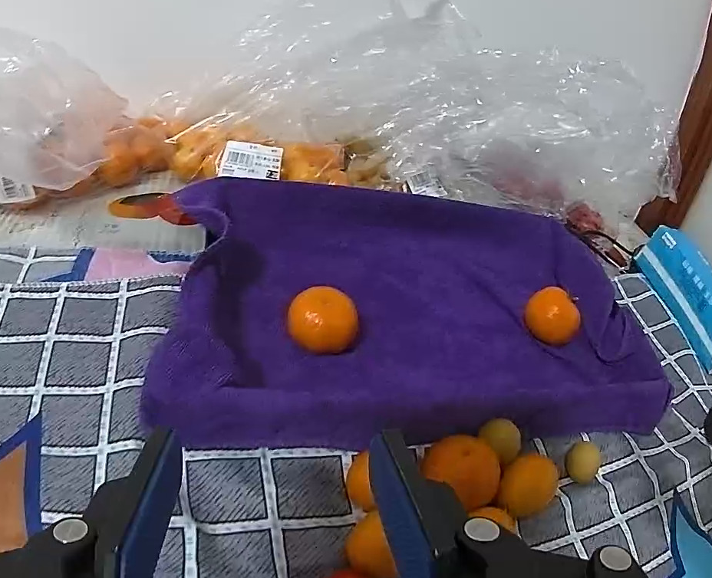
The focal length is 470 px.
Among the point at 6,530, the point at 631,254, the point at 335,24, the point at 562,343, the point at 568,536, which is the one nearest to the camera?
the point at 6,530

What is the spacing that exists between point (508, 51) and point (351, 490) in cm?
36.8

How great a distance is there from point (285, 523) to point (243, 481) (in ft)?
0.095

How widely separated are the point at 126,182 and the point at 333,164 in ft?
0.623

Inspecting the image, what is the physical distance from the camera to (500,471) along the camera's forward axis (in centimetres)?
23.4

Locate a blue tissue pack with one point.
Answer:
(693,297)

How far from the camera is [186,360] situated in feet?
0.672

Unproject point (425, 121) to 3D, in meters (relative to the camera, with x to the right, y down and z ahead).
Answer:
(0.068, -0.154, 0.417)

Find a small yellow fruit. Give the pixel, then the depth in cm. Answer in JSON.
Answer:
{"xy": [581, 460], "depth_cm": 25.3}

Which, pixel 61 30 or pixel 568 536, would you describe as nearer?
pixel 568 536

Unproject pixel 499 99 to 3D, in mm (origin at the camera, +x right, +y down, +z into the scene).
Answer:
(135, -171, 392)

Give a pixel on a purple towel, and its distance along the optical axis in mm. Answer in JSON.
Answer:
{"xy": [406, 247], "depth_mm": 394}

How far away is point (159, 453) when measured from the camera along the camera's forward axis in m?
0.094

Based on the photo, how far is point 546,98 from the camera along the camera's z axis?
0.368 meters

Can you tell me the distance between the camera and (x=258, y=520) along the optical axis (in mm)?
195

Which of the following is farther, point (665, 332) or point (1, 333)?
point (665, 332)

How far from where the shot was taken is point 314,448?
0.232m

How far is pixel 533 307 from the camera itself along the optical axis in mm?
334

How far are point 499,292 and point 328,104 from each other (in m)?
0.225

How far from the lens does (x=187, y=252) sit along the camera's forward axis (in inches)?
12.99
